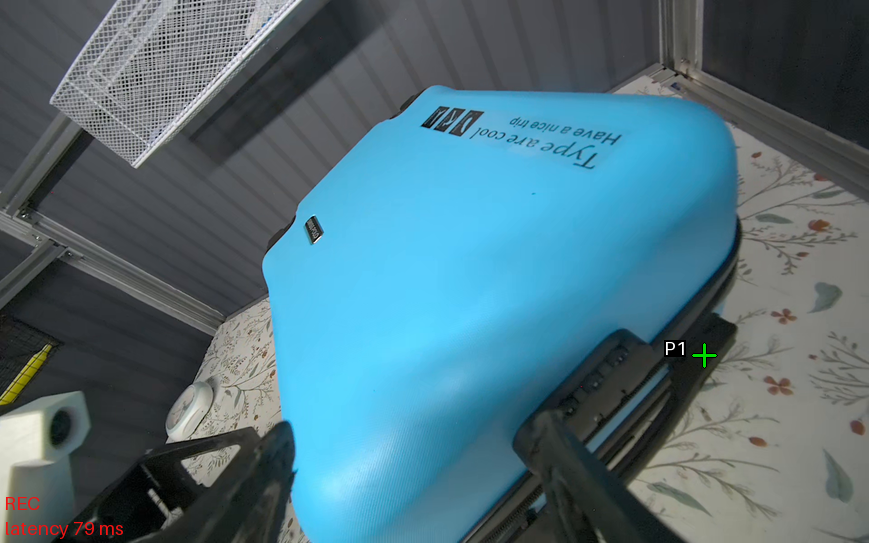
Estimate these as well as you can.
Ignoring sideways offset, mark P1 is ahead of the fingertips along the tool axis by 87 mm.
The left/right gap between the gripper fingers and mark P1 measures 187 mm right.
